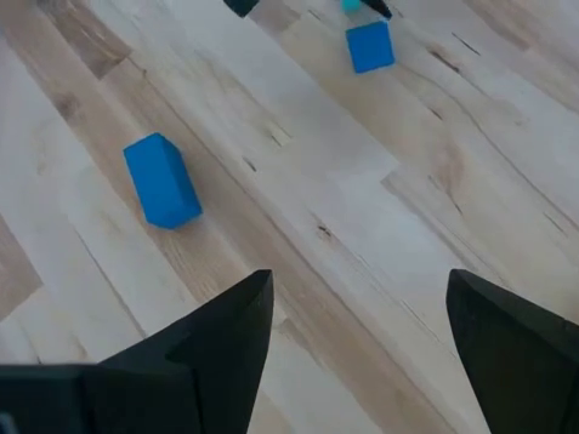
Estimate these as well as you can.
To grasp the blue block seen at (154, 159), the gripper must open about 0.036m.
At its longest, the blue block seen at (154, 159) measures roughly 0.067m.
The depth at the blue block seen at (154, 159) is 0.277m.
